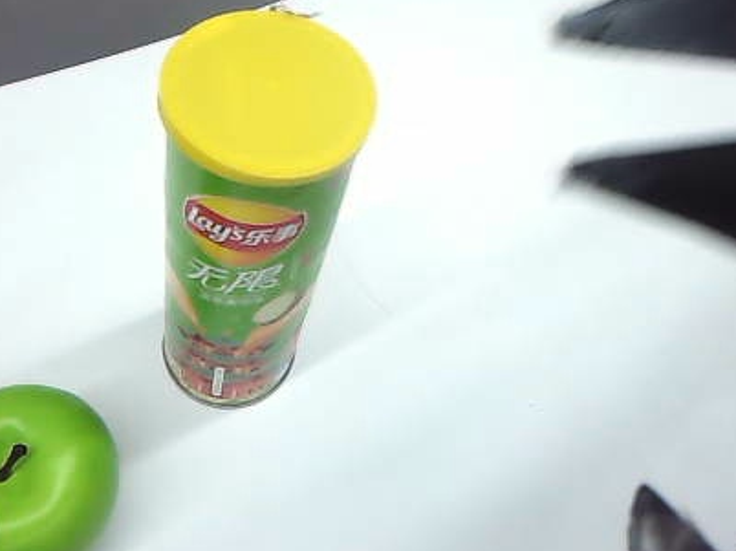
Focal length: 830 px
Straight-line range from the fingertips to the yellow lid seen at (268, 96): 7.4 inches.
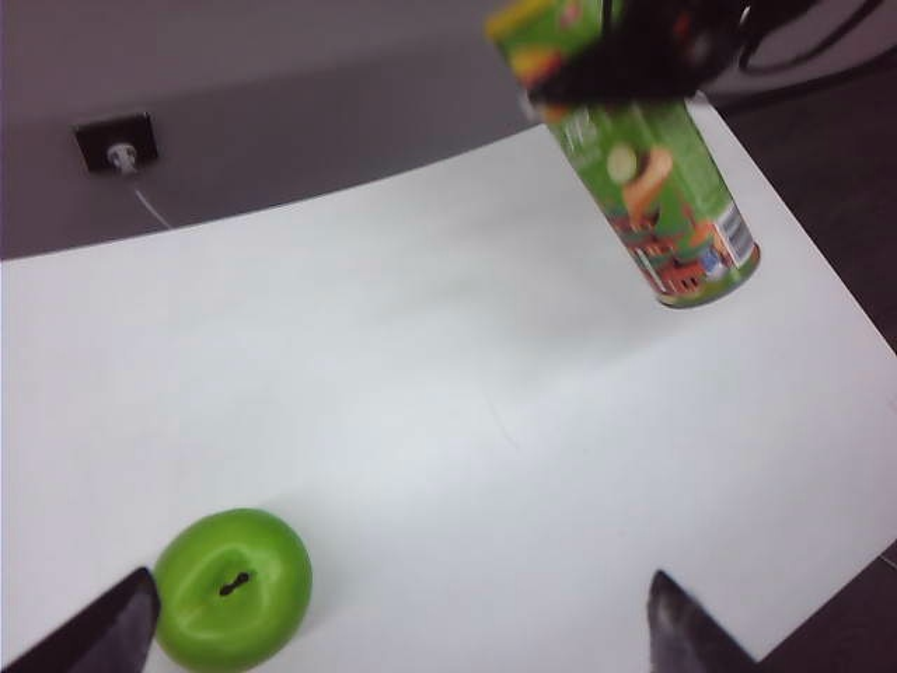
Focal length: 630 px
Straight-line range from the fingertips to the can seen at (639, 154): 11.8 inches.
